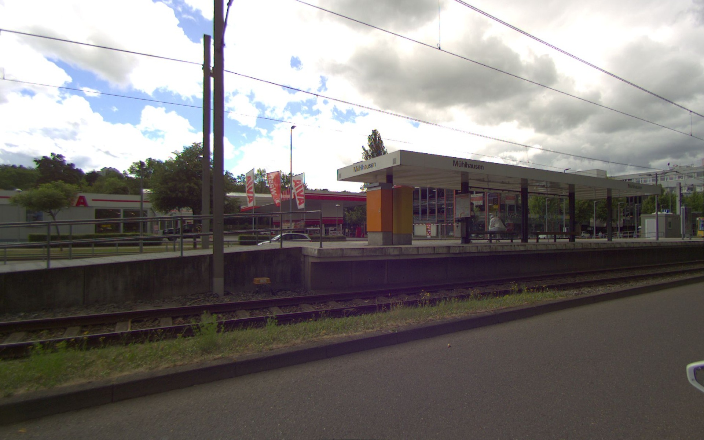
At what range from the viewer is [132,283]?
7.76m

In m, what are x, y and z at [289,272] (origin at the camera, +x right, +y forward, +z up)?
(-1.73, 9.48, -1.26)

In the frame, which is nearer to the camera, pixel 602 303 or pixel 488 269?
pixel 602 303

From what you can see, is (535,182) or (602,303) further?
(535,182)

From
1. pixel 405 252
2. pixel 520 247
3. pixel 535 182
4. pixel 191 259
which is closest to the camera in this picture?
pixel 191 259

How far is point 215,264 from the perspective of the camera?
8.17m

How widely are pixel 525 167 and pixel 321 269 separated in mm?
8813

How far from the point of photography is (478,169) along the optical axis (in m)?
12.1

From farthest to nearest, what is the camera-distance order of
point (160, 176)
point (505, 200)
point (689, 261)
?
point (505, 200) > point (160, 176) > point (689, 261)

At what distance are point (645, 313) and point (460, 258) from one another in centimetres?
604

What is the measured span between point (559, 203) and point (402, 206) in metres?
61.2

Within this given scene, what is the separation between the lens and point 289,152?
31.0m

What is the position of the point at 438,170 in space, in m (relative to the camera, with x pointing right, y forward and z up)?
(2.83, 12.18, 1.69)

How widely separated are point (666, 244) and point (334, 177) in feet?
64.2

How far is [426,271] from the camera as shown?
444 inches

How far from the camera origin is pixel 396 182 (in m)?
15.4

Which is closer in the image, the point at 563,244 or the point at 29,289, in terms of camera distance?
the point at 29,289

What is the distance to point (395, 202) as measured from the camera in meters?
12.6

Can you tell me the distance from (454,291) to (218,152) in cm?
663

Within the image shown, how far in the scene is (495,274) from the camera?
12382mm

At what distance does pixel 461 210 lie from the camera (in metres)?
14.4

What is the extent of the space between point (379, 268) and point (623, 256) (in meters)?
14.4

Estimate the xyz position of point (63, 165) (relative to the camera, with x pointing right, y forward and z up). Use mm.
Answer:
(-56003, 69543, 10538)
